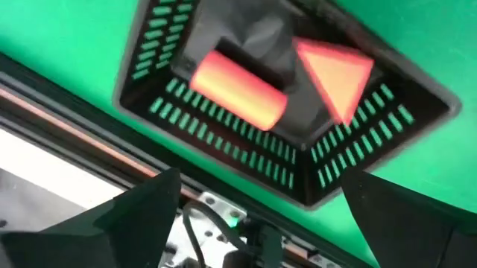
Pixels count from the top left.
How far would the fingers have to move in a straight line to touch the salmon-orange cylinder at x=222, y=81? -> From the end effector fingertips to the salmon-orange cylinder at x=222, y=81 it is 3 inches.
